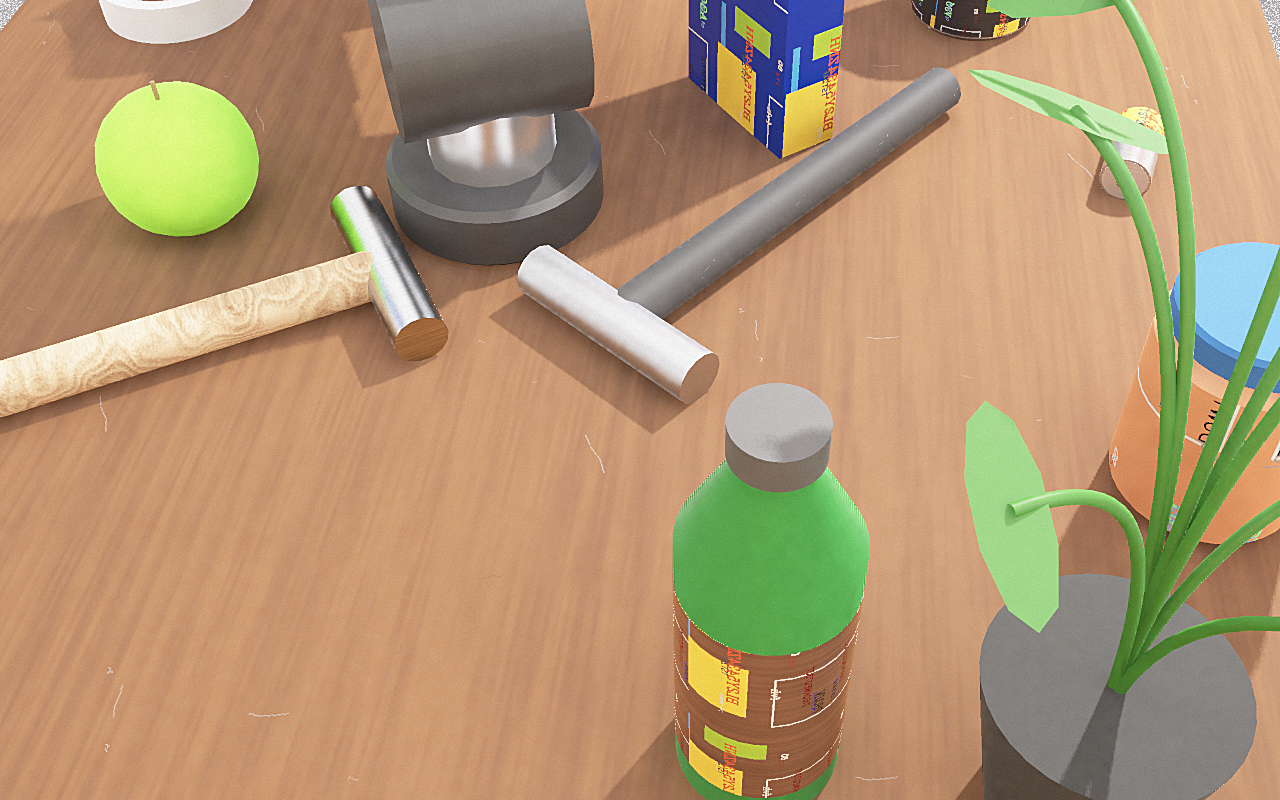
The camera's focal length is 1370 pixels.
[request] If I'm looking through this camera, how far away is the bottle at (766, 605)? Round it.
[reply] The bottle at (766, 605) is at a depth of 40cm.
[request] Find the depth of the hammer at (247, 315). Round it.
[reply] The camera sees the hammer at (247, 315) at a depth of 65cm.
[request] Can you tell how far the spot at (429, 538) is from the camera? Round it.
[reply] The spot at (429, 538) has a depth from the camera of 59cm.
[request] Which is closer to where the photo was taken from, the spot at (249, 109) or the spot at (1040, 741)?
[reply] Between the spot at (249, 109) and the spot at (1040, 741), the one closer to the camera is the spot at (1040, 741).
